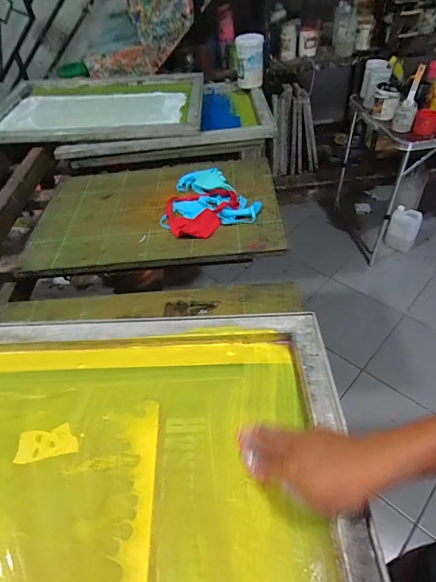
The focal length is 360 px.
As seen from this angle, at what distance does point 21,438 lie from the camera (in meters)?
0.471

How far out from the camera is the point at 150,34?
5.609ft

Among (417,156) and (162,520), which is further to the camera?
(417,156)

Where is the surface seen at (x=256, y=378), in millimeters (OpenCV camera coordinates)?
(56, 127, 529)

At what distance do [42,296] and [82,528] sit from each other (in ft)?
4.035

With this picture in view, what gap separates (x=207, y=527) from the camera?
0.405 metres

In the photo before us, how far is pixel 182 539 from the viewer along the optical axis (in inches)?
15.63

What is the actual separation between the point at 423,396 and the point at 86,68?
6.935 feet

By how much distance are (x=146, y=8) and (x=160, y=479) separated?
1.933 m

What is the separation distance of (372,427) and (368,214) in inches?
53.99

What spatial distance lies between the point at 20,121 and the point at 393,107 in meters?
1.452

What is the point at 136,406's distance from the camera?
1.646 ft

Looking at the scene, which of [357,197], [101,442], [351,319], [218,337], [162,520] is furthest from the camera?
[357,197]

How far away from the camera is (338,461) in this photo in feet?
1.219

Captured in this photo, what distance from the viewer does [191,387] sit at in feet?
1.710

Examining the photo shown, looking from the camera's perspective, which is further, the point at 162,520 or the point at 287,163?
the point at 287,163

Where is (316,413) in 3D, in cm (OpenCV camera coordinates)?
(12.7, 15.7, 46.7)

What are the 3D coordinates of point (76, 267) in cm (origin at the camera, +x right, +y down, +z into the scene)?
(-30.0, -5.1, 77.5)

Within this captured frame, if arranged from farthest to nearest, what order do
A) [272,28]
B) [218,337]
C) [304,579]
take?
[272,28]
[218,337]
[304,579]

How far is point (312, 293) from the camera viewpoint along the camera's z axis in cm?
179.0

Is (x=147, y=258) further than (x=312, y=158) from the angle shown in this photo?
No

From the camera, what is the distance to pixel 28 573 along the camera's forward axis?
37.7cm

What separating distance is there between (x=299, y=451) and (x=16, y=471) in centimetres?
34.2
